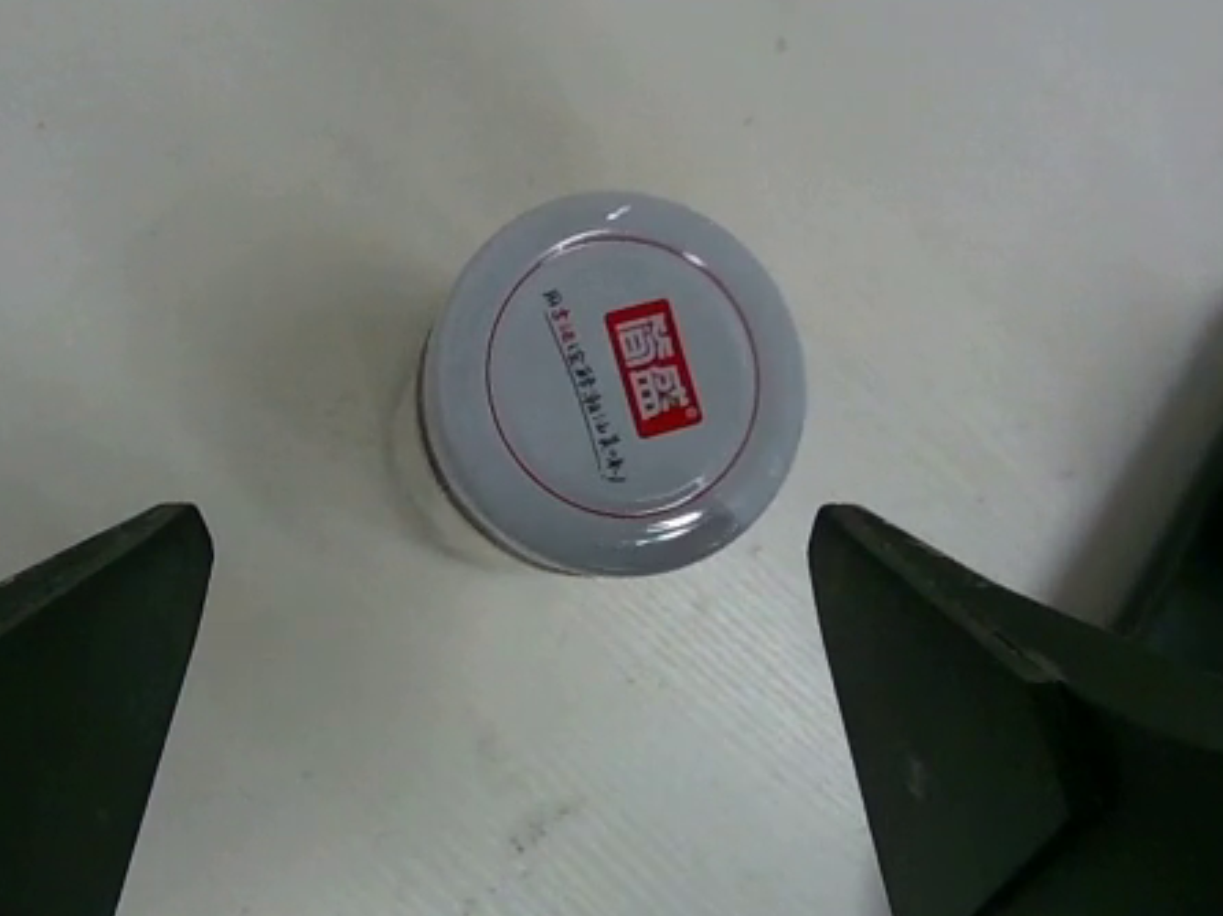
1. Quick one: depth of the pale lid near <610, 382>? Answer in millimetres.
166
2. How much jaw opening does the pale lid near <610, 382> require? Answer in millimetres.
61
